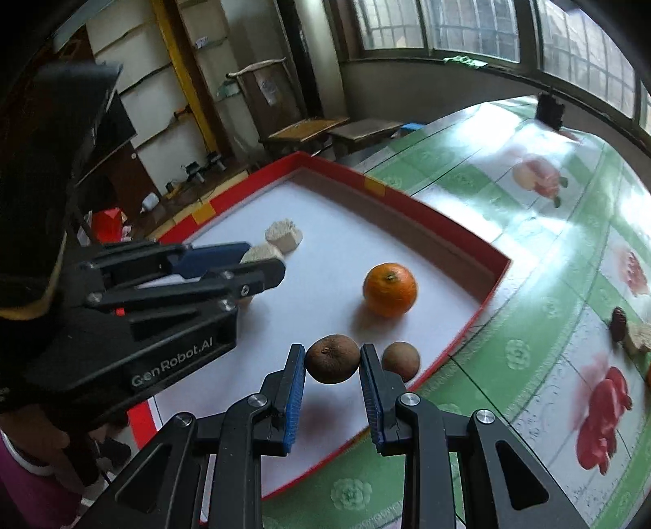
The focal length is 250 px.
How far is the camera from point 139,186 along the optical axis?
1.34 m

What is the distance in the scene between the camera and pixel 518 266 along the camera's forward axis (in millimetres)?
168

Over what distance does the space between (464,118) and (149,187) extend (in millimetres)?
1961

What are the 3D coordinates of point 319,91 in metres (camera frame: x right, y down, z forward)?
(-0.057, -1.344, 1.314)

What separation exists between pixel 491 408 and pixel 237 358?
0.17 metres

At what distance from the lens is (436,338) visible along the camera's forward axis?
144 millimetres

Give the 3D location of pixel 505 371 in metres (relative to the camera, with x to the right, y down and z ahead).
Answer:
(0.114, 0.053, 0.125)

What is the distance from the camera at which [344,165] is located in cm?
30.5

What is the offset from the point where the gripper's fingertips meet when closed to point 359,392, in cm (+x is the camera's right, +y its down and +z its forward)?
(1.7, 2.2, 0.3)

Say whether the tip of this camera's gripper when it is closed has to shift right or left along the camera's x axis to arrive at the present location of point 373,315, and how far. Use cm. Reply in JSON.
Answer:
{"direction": "right", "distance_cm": 2.8}

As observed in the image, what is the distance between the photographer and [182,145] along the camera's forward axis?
138.5cm

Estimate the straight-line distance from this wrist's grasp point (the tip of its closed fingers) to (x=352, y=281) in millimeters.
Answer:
67

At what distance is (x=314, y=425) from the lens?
126 millimetres

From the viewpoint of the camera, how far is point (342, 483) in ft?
0.36

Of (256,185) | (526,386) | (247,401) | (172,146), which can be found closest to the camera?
(247,401)

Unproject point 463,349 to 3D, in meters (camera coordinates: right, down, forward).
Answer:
(0.087, 0.039, 0.141)

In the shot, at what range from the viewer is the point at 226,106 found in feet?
4.35

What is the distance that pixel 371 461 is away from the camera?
0.11m

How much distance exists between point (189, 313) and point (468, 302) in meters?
0.16

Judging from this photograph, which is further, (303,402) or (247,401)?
(303,402)

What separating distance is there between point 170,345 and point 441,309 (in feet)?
0.50

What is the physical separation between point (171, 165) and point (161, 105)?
0.49m

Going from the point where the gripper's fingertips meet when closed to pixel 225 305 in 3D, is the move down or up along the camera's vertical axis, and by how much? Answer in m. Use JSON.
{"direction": "up", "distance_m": 0.030}

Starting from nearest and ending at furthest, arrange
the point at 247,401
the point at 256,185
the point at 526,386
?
1. the point at 247,401
2. the point at 526,386
3. the point at 256,185

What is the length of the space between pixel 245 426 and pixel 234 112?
199.3 centimetres

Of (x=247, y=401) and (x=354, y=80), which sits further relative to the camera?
(x=354, y=80)

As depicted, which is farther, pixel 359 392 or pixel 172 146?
pixel 172 146
